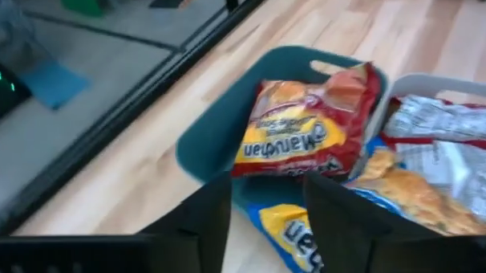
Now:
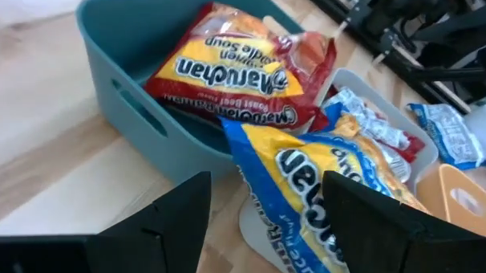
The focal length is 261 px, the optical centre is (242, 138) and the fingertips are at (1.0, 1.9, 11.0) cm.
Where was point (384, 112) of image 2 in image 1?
[484, 96]
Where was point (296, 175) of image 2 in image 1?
[299, 242]
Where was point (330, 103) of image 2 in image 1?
[394, 120]
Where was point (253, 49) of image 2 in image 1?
[287, 119]
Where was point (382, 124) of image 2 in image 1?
[478, 117]
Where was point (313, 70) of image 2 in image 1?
[358, 102]
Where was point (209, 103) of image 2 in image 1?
[273, 171]
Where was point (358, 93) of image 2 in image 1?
[435, 91]
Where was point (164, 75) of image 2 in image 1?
[238, 161]
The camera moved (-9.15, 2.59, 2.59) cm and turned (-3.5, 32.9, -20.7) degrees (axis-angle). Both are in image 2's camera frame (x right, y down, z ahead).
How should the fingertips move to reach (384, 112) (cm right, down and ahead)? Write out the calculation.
Match in image 1: (484, 96)
Lens distortion: small
With the camera's turn undone = (484, 96) rotated by (3.5, -32.9, 20.7) degrees = (292, 136)
Parallax in x = 292 − 384 = -92 px
Pixels from centre = 292 − 242 = 50 px
Depth = (focal length × move right − pixels from centre × move ahead) / parallax = (261 × (-9.15) − 50 × 2.59) / (-92) = (-2388.15 − 129.5) / (-92) = -2517.65 / (-92) = 27.4 cm
Right of the camera = (x − centre x) × depth / focal length = (384 − 242) × 27.4 / 261 = 14.9 cm
Down from the camera = (y − centre y) × depth / focal length = (112 − 138) × 27.4 / 261 = -2.7 cm
Offset = (right, down, depth) − fingertips = (14.9, -2.7, 27.4) − (1.0, 1.9, 11.0) = (13.9, -4.6, 16.4) cm
Between the fingers? no
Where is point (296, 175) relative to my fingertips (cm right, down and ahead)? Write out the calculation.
Match in image 1: (299, 242)
Lens distortion: small
With the camera's turn undone = (299, 242) rotated by (3.5, -32.9, 20.7) degrees = (106, 217)
Parallax in x = 106 − 296 = -190 px
Pixels from centre = 106 − 242 = -136 px
Depth = (focal length × move right − pixels from centre × move ahead) / parallax = (261 × (-9.15) − (-136) × 2.59) / (-190) = (-2388.15 − (-352.24)) / (-190) = -2035.91 / (-190) = 10.7 cm
Right of the camera = (x − centre x) × depth / focal length = (296 − 242) × 10.7 / 261 = 2.2 cm
Down from the camera = (y − centre y) × depth / focal length = (175 − 138) × 10.7 / 261 = 1.5 cm
Offset = (right, down, depth) − fingertips = (2.2, 1.5, 10.7) − (1.0, 1.9, 11.0) = (1.2, -0.4, -0.3) cm
Between the fingers? yes
